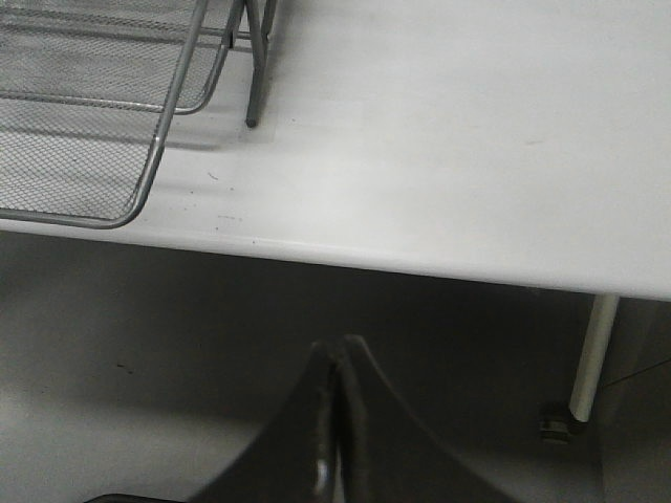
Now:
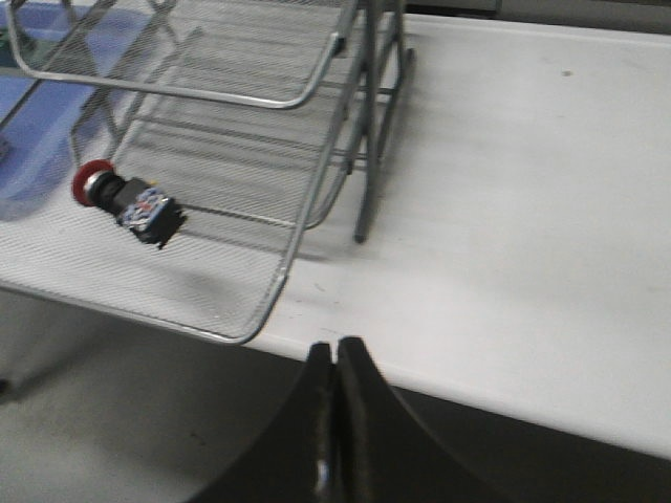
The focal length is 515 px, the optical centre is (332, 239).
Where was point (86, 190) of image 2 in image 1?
out of view
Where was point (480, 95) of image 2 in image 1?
out of view
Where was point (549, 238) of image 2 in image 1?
[441, 106]
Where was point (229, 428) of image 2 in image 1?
[157, 353]
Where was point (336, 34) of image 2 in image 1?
out of view
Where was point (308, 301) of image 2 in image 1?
[202, 190]
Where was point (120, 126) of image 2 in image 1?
out of view
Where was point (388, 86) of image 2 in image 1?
out of view
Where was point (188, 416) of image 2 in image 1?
[112, 348]
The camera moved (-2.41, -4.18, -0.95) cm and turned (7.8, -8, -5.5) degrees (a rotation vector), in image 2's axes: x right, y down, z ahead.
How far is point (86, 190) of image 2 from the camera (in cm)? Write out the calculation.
Same point in image 1: out of view, so can't triangulate
Depth by eye ≈ 36.7 cm
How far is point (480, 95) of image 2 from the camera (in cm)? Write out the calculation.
Same point in image 1: out of view, so can't triangulate
Depth by eye ≈ 56.7 cm
